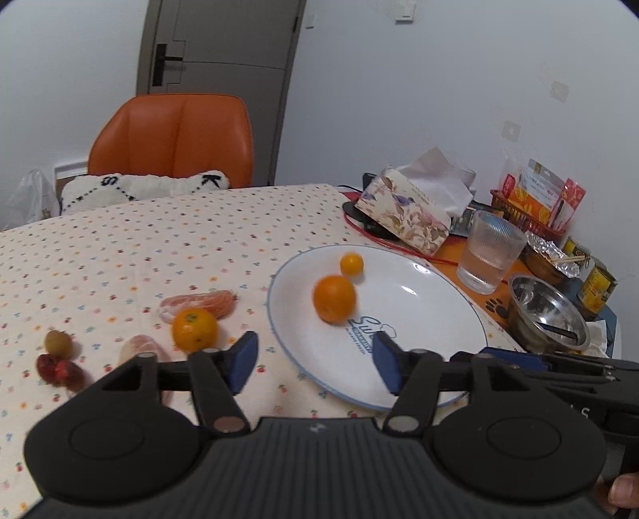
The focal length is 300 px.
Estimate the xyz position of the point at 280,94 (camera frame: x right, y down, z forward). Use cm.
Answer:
(-22.1, -104.4, 157.9)

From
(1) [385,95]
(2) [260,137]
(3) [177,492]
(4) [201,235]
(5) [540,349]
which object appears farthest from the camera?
(2) [260,137]

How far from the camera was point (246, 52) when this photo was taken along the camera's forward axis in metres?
1.308

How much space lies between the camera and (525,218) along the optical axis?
56.9 cm

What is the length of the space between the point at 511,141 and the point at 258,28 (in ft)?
4.735

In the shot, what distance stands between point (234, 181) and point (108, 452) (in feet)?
2.266

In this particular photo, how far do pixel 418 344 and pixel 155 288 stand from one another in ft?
0.889

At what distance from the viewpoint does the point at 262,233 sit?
400 millimetres

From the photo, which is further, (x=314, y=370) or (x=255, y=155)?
(x=255, y=155)

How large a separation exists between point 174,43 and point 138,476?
172.5 centimetres

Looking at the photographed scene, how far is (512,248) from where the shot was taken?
0.336 m

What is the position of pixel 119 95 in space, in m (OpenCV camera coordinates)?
(-1.018, -0.885, 1.086)

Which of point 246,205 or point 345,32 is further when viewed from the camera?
point 345,32

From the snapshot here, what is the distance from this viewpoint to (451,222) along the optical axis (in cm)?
42.8

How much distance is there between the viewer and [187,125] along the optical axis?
68.0 cm

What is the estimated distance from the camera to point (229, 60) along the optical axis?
129.1 centimetres

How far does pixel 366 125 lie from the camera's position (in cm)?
113.6

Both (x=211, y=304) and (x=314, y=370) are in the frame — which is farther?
(x=211, y=304)

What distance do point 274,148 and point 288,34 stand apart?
2.486ft

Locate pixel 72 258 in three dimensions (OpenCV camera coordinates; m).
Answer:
(-0.305, -0.010, 0.277)

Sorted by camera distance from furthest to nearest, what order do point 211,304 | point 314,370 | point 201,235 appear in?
1. point 201,235
2. point 211,304
3. point 314,370

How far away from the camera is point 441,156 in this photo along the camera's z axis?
0.387m

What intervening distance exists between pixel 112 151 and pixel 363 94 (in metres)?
0.987
